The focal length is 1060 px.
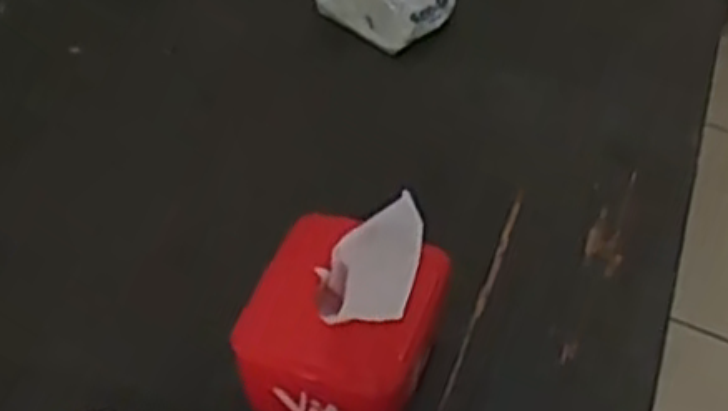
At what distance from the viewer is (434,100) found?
105.3 centimetres

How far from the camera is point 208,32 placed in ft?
3.592

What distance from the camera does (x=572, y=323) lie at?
811mm

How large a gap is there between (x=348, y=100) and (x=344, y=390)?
45.2cm

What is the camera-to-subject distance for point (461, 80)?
3.397 feet

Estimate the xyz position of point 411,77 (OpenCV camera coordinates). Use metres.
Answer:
(0.047, -0.127, 1.045)

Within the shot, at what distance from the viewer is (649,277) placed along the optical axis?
0.902m

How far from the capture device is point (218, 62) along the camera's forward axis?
1.088 m

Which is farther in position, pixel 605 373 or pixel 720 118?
pixel 720 118

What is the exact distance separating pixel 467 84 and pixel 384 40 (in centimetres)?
9.3

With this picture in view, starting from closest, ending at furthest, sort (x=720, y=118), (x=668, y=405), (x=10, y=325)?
(x=10, y=325) → (x=668, y=405) → (x=720, y=118)

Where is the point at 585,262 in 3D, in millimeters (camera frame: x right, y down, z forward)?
(180, 46, 852)

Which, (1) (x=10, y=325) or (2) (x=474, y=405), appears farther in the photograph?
(1) (x=10, y=325)

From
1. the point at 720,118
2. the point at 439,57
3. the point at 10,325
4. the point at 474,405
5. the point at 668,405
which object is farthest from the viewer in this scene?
the point at 720,118

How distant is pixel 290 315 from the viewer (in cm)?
67.6

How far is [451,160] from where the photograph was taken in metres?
1.080

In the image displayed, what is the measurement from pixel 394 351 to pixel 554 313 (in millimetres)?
177

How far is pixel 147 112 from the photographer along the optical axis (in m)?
1.088

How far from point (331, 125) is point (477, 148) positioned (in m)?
0.150

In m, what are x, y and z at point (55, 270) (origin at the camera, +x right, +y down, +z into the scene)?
(-0.280, 0.059, 0.992)

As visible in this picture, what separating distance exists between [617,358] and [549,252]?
10.7cm

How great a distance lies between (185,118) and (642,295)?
0.498 m

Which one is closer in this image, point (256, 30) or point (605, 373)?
point (605, 373)
